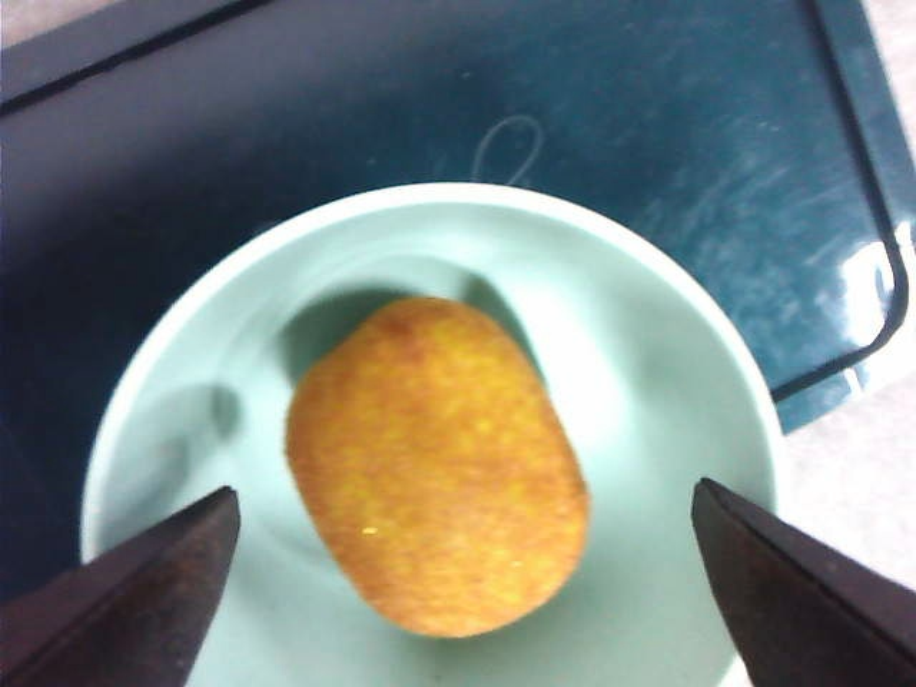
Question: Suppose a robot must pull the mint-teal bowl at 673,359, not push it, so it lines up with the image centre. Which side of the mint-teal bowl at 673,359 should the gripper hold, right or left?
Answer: left

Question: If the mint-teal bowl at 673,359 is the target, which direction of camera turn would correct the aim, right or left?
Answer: right

